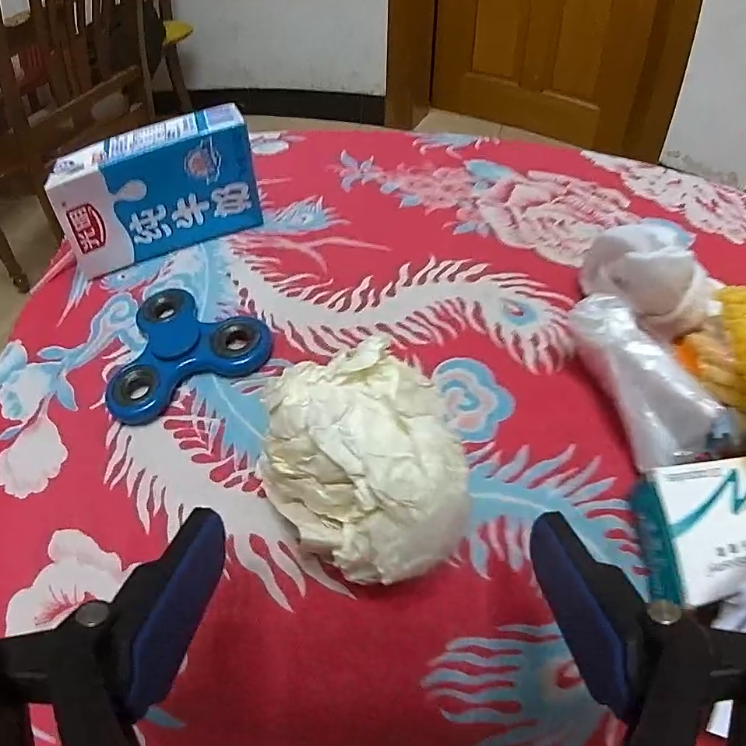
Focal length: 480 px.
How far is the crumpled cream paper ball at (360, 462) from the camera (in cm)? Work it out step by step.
Real size ≈ 6.1 cm
Edge pixels: (324, 365), (405, 579)
Apparent size = √((405 - 324)² + (579 - 365)²) = 229 px
Depth = focal length · real size / apparent size = 480 · 6.1 / 229 = 12.8 cm
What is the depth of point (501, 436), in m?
0.170
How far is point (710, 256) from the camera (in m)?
0.250
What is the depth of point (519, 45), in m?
1.378
